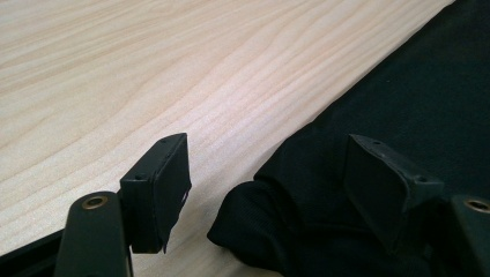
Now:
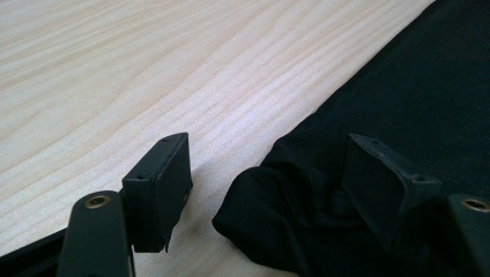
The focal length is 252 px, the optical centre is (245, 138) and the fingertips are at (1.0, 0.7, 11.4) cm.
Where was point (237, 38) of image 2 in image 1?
[238, 53]
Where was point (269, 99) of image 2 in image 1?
[269, 114]
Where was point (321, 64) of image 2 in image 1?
[316, 81]
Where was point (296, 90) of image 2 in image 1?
[293, 106]
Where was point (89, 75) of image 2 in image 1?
[96, 82]
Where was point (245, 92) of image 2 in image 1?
[247, 106]
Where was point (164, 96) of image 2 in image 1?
[170, 106]
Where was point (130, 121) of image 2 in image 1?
[137, 130]
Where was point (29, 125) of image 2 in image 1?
[38, 129]
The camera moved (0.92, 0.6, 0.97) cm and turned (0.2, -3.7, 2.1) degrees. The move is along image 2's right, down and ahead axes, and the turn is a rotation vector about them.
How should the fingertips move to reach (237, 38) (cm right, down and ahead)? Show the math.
In image 1: (238, 53)
Lens distortion: small
Corrected for the turn = (238, 53) rotated by (-0.2, 3.7, -2.1) degrees = (251, 54)
Parallax in y = 54 - 38 = 16 px
Pixels from centre = 54 - 138 = -84 px
Depth = (focal length * move down - pixels from centre * move ahead) / parallax = (252 * 0.6 - (-84) * 0.97) / 16 = (151.2 - (-81.48)) / 16 = 232.68 / 16 = 14.5 cm
Right of the camera = (x - centre x) * depth / focal length = (237 - 245) * 14.5 / 252 = -0.5 cm
Down from the camera = (y - centre y) * depth / focal length = (38 - 138) * 14.5 / 252 = -5.8 cm
From the fingertips = (right, down, depth) - fingertips = (-0.5, -5.8, 14.5) - (1.0, 0.7, 11.4) = (-1.5, -6.5, 3.1) cm
Between the fingers? no
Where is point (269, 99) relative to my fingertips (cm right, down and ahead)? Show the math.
In image 1: (269, 114)
Lens distortion: small
Corrected for the turn = (269, 114) rotated by (-0.2, 3.7, -2.1) degrees = (285, 114)
Parallax in x = 285 - 269 = 16 px
Pixels from centre = 285 - 245 = 40 px
Depth = (focal length * move right - pixels from centre * move ahead) / parallax = (252 * 0.92 - 40 * 0.97) / 16 = (231.84 - 38.8) / 16 = 193.04 / 16 = 12.1 cm
Right of the camera = (x - centre x) * depth / focal length = (269 - 245) * 12.1 / 252 = 1.2 cm
Down from the camera = (y - centre y) * depth / focal length = (99 - 138) * 12.1 / 252 = -1.9 cm
From the fingertips = (right, down, depth) - fingertips = (1.2, -1.9, 12.1) - (1.0, 0.7, 11.4) = (0.2, -2.6, 0.7) cm
Between the fingers? no
